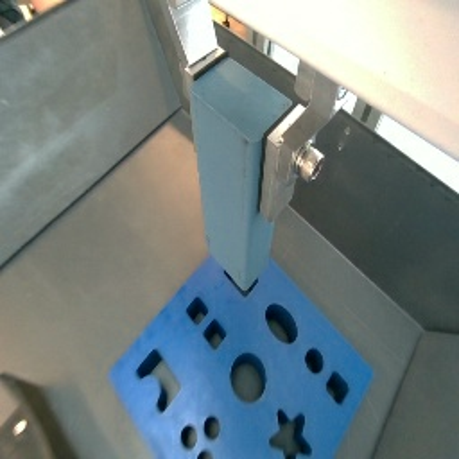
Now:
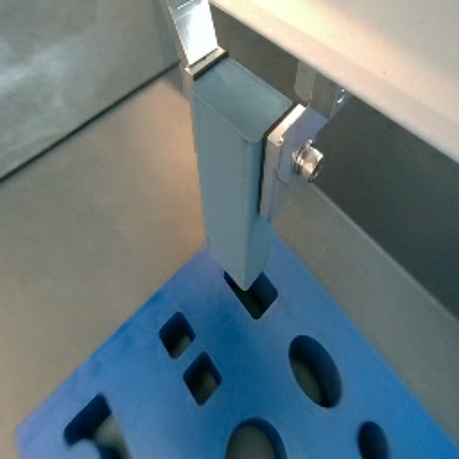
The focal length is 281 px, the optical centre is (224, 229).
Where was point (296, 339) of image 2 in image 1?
[270, 306]
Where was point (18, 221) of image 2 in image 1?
[76, 245]
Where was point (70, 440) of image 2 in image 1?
[141, 375]
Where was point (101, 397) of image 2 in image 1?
[155, 351]
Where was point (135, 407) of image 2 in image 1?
[176, 354]
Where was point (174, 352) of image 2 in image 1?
[196, 320]
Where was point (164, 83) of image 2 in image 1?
[169, 127]
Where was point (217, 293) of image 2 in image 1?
[220, 282]
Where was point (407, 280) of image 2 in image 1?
[347, 262]
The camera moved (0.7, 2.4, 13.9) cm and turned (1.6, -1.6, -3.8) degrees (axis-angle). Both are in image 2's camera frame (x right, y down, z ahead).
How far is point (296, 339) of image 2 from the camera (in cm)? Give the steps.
Same point in image 1: (270, 306)
Lens distortion: small, but non-square pixels can throw off triangulation
Depth by eye: about 22.8 cm
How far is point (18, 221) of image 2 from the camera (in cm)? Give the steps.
Same point in image 1: (76, 245)
Lens distortion: small
Without the rotation = (76, 245) rotated by (-1.6, 1.6, 3.8) degrees = (85, 243)
Disparity in x = 85 - 18 = 67 px
Pixels from centre = 85 - 224 = -139 px
Depth = (focal length * move right - pixels from centre * move ahead) / disparity = (281 * 0.7 - (-139) * 13.9) / 67 = (196.7 - (-1932.1)) / 67 = 2128.8 / 67 = 31.8 cm
